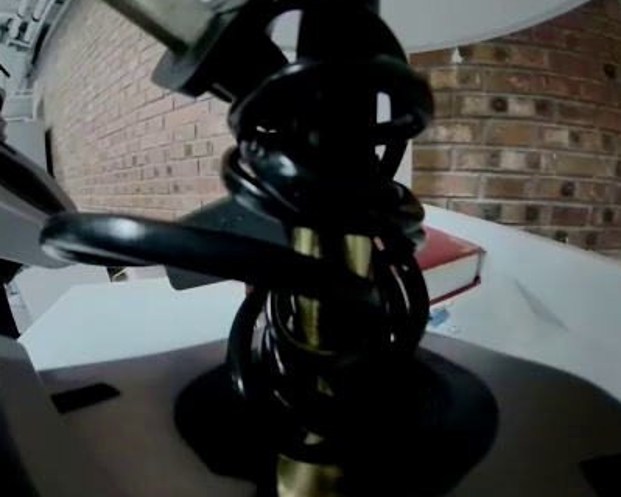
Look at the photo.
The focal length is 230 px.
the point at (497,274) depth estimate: 227 mm.
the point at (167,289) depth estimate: 333 mm.
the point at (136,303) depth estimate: 301 mm.
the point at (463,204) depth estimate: 442 mm.
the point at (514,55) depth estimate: 272 mm.
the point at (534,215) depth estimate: 380 mm.
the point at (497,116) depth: 342 mm.
